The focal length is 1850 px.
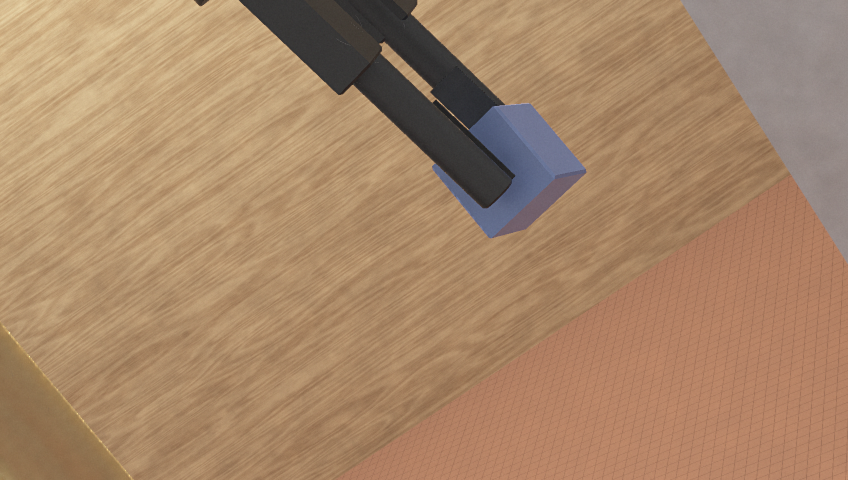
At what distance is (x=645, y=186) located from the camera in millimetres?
3728

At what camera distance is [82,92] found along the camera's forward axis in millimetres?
3541

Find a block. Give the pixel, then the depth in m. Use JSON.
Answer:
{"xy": [529, 164], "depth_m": 0.702}

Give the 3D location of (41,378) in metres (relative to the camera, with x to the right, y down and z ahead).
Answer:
(-0.249, 0.090, 1.203)

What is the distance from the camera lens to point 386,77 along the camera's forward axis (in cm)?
68.3

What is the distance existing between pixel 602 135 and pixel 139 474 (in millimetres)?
1176

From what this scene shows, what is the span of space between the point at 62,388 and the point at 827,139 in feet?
6.431

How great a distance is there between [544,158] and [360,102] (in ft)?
9.577

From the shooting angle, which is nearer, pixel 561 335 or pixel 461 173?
pixel 461 173

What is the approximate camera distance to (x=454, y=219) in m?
3.705

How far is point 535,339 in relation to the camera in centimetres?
380.8

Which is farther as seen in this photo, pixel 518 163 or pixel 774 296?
pixel 774 296

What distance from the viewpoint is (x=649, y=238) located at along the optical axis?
12.351 feet

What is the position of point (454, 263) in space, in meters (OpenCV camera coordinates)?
(0.062, 0.048, 3.735)

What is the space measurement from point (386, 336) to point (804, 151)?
1624 millimetres

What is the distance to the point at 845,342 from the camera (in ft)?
10.155

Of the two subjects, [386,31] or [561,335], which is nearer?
[386,31]

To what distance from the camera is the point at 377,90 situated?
26.93 inches
